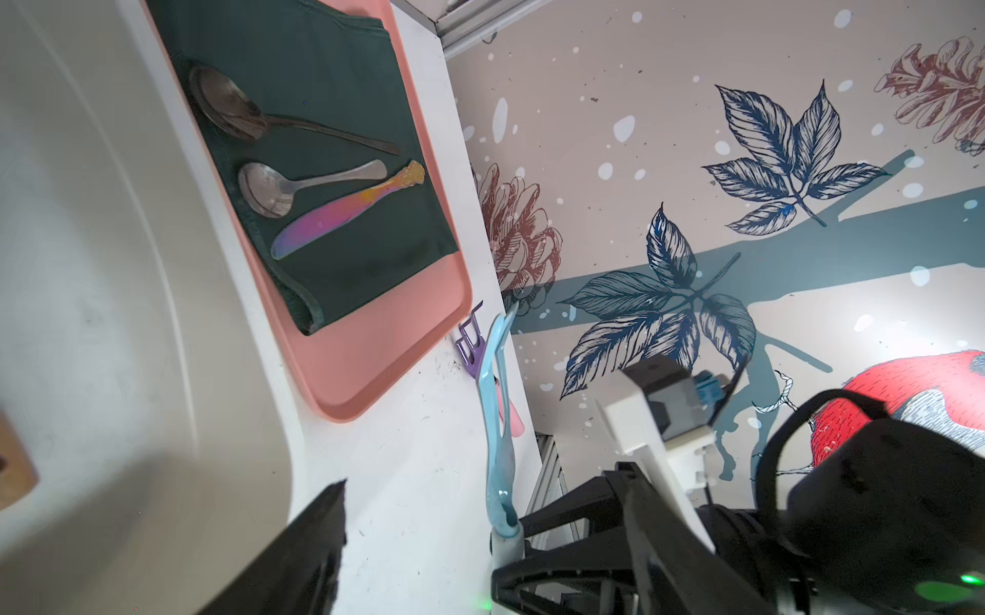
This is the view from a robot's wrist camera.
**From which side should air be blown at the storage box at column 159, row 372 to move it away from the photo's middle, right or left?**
right

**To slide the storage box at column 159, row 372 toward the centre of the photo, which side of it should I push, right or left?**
left

